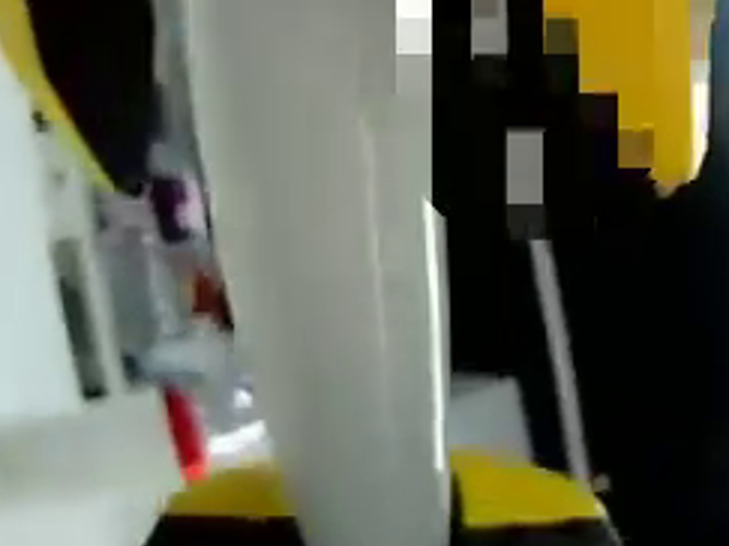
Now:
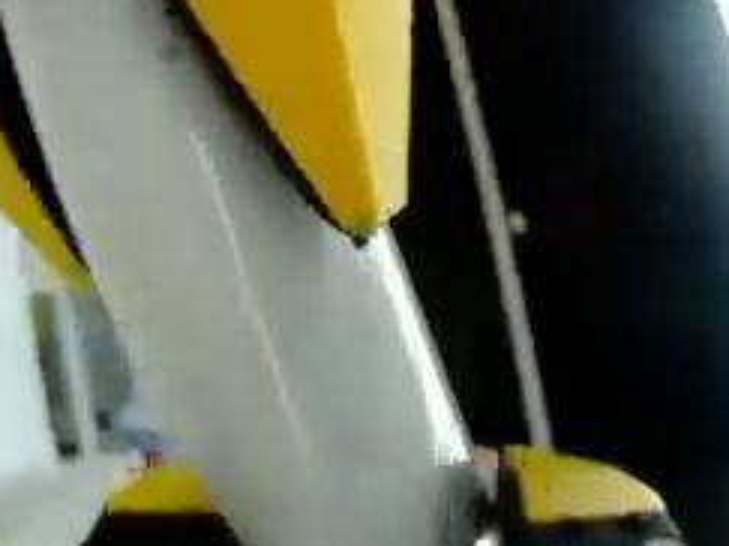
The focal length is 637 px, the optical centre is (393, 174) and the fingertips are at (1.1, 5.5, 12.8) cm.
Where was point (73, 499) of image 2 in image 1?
[95, 437]
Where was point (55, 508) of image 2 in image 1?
[76, 447]
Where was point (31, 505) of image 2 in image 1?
[52, 445]
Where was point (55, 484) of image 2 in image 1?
[78, 424]
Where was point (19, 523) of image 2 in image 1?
[40, 464]
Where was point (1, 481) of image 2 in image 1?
[21, 425]
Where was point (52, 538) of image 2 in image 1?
[72, 479]
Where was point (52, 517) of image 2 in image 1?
[73, 457]
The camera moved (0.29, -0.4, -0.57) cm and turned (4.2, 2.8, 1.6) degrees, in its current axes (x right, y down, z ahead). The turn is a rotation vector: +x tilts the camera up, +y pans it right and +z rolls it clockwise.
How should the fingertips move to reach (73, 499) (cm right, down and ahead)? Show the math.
In image 1: (95, 437)
Lens distortion: too large to triangulate
Depth by eye ≈ 19.0 cm
Right of the camera ≈ -11.8 cm
Down from the camera ≈ 12.0 cm
Offset = (right, down, depth) - fingertips = (-11.8, 12.0, 19.0) - (1.1, 5.5, 12.8) = (-12.9, 6.5, 6.2) cm
If I closed now, would that point be between the fingertips? no
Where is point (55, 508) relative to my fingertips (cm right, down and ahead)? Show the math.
In image 1: (76, 447)
Lens distortion: too large to triangulate
Depth by eye ≈ 18.4 cm
Right of the camera ≈ -12.3 cm
Down from the camera ≈ 12.2 cm
Offset = (right, down, depth) - fingertips = (-12.3, 12.2, 18.4) - (1.1, 5.5, 12.8) = (-13.4, 6.7, 5.6) cm
If I closed now, would that point be between the fingertips? no
